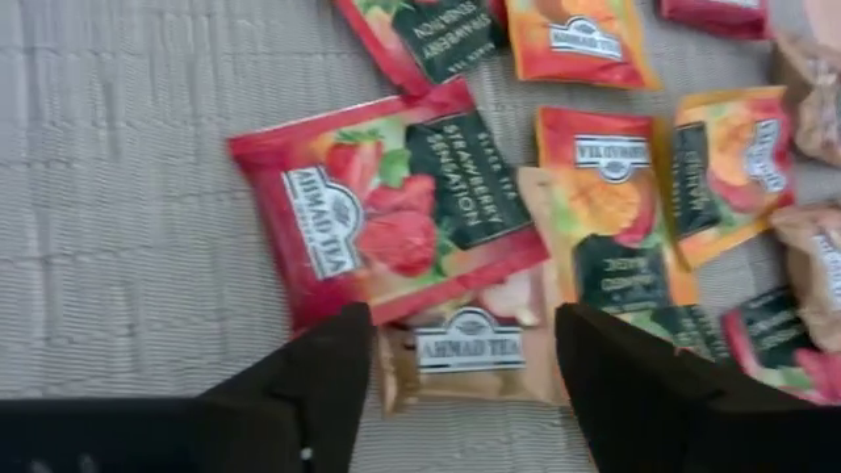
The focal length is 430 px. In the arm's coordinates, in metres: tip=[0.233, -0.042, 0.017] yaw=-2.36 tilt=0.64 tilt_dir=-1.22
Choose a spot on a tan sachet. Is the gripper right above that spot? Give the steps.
Tan sachet: pixel (807, 225)
Going straight down, the gripper lands at: (438, 315)
Gap right in the image ≈ 0.165 m
Gap up in the image ≈ 0.039 m
Image right, in the arm's axes = (cos(yaw), sin(yaw)) = (cos(-2.36), sin(-2.36)) = (-0.710, -0.704)
Image up, in the arm's axes = (-sin(yaw), cos(yaw)) = (0.704, -0.710)
Move = gap right * image right + gap up * image up = 0.165 * (-0.710, -0.704) + 0.039 * (0.704, -0.710) = (-0.090, -0.144) m
Goal = tip + move = (0.233, -0.042) + (-0.090, -0.144) = (0.143, -0.186) m
Distance to move = sqrt((-0.090)^2 + (-0.144)^2) = 0.170 m
Lined up (within 0.02 m)? 0.170 >= 0.02, so no
